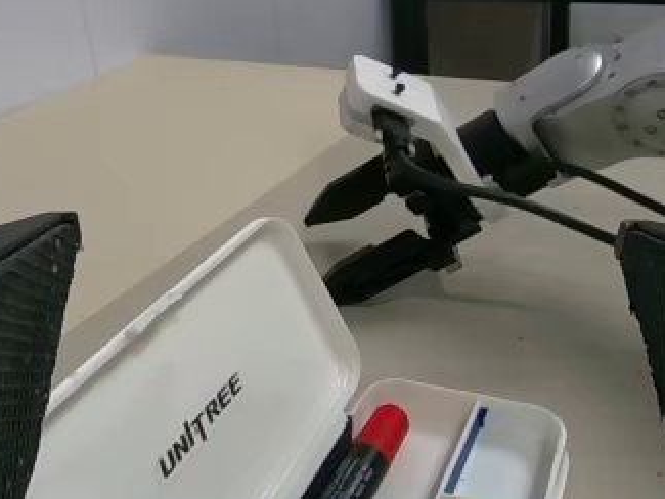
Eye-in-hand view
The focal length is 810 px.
Question: Depth to pixel (232, 338), please.
Answer: 11.9 in

Question: What's the depth to pixel (19, 481)?
Answer: 3.3 in

Question: How far does pixel (183, 295) lie from the point of view of this shot?
Answer: 11.2 in

Question: In this picture, how far from the camera is pixel (422, 121)?
Answer: 15.4 in

Question: What's the straight distance from pixel (371, 82) over to pixel (422, 121)?
Answer: 1.2 in

Question: what depth is pixel (371, 82) at
Answer: 15.5 in

